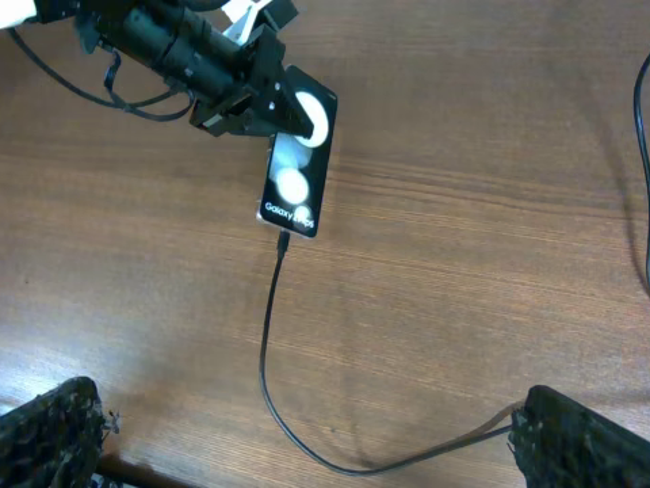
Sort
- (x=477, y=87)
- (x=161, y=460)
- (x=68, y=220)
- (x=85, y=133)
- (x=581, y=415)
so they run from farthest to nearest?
(x=85, y=133) → (x=68, y=220) → (x=477, y=87) → (x=161, y=460) → (x=581, y=415)

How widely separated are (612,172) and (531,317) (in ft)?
0.521

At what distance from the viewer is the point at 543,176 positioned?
1.404 feet

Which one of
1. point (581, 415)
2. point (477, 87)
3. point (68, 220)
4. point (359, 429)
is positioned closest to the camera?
point (581, 415)

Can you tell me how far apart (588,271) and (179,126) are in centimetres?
47.3

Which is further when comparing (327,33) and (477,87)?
(327,33)

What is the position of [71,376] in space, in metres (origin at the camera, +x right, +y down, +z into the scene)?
(-0.281, 0.146, 0.476)

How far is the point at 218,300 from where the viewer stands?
46.4 centimetres

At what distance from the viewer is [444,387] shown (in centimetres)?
39.6

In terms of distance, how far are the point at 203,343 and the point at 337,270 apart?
0.521 feet

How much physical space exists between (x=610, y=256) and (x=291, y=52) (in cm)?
41.0

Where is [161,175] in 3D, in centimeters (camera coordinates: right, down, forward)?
(-19.7, -8.3, 52.6)

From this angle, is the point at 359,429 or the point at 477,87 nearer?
the point at 359,429

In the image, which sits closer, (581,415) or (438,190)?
(581,415)

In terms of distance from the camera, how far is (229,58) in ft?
1.155

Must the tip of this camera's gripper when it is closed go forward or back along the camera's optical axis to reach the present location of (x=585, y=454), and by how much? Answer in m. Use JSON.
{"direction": "back", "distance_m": 0.020}

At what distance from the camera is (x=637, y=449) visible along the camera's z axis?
66 mm

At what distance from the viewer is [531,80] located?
0.459 metres

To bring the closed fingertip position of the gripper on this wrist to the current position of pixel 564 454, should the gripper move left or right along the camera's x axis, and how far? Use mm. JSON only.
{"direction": "right", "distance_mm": 46}

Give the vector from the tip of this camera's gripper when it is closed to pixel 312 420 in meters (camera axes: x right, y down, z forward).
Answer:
(-0.010, 0.131, 0.316)

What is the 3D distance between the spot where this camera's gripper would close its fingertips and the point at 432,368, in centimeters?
33.3

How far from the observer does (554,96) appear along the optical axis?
449 mm

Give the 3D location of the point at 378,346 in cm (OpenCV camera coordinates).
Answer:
(5.0, 9.7, 41.8)

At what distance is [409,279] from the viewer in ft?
1.407

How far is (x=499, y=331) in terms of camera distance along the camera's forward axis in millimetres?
400

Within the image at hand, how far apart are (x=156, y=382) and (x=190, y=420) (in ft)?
0.181

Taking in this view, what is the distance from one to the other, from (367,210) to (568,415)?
382 millimetres
